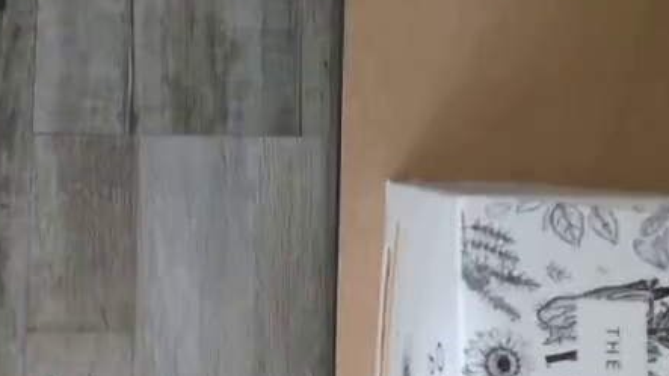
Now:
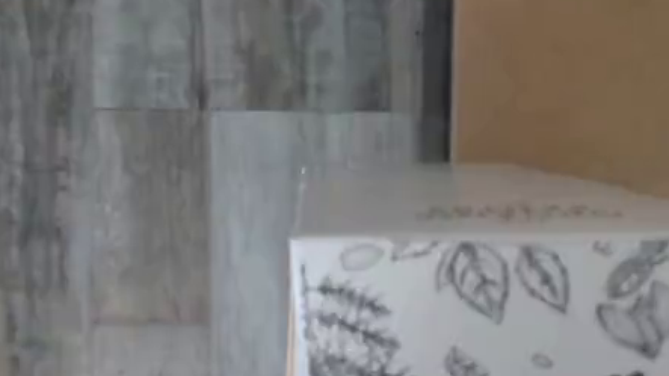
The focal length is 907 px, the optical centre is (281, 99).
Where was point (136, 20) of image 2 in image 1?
[75, 54]
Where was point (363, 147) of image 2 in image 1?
[277, 169]
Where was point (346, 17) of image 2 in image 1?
[263, 52]
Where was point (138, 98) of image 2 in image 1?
[74, 124]
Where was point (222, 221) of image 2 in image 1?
[149, 236]
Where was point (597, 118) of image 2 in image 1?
[466, 134]
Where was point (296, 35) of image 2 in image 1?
[218, 68]
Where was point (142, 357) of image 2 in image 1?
[73, 362]
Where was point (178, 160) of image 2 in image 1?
[110, 180]
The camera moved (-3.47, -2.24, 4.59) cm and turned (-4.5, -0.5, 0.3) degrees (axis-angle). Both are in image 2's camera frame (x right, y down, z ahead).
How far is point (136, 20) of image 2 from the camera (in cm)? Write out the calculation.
Same point in image 1: (75, 54)
Lens distortion: small
With the camera's turn undone = (75, 54) rotated by (4.5, 0.5, -0.3) degrees = (81, -17)
Disparity in x = 81 - 136 = -55 px
Pixels from centre = 81 - 281 = -200 px
Depth = (focal length × move right - pixels from centre × move ahead) / disparity = (907 × (-3.47) - (-200) × 4.59) / (-55) = (-3147.29 - (-918)) / (-55) = -2229.29 / (-55) = 40.5 cm
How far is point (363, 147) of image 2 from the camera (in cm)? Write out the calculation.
Same point in image 1: (277, 169)
Lens distortion: small
With the camera's turn undone = (277, 169) rotated by (4.5, 0.5, -0.3) degrees = (285, 98)
Disparity in x = 285 - 363 = -78 px
Pixels from centre = 285 - 281 = 4 px
Depth = (focal length × move right - pixels from centre × move ahead) / disparity = (907 × (-3.47) - 4 × 4.59) / (-78) = (-3147.29 - 18.36) / (-78) = -3165.65 / (-78) = 40.6 cm
